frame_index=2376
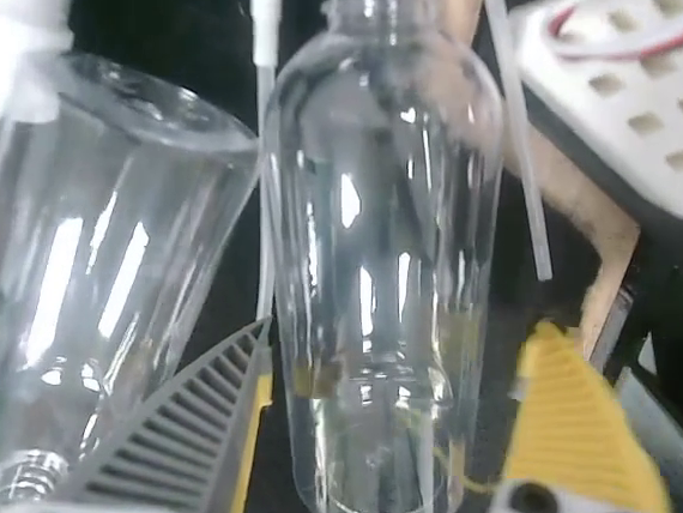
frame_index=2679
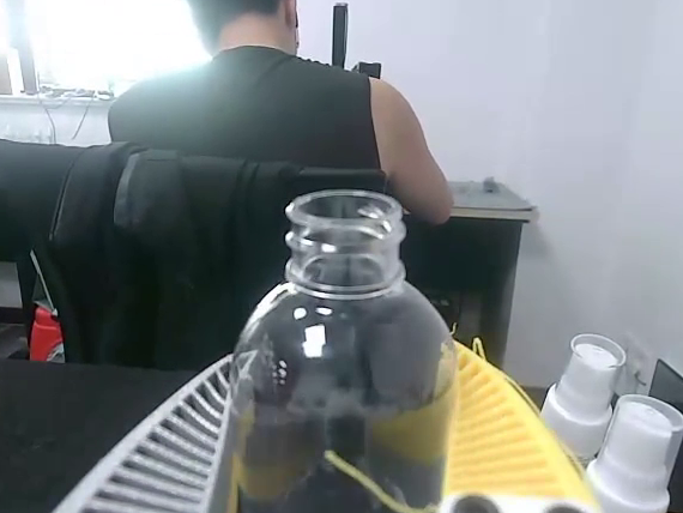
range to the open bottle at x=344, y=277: 100 mm
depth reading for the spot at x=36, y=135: 1926 mm
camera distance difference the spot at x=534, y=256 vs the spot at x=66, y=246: 1121 mm
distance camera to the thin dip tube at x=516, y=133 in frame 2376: 121 mm
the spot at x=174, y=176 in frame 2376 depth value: 116 mm
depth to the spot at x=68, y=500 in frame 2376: 75 mm
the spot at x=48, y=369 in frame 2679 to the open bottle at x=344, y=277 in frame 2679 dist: 434 mm
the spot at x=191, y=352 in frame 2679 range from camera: 669 mm
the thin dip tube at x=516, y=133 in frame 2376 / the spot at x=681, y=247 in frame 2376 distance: 49 mm
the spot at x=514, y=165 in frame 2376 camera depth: 123 mm
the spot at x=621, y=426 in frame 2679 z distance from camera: 148 mm
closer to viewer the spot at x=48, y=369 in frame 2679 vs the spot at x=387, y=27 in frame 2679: the spot at x=48, y=369 in frame 2679
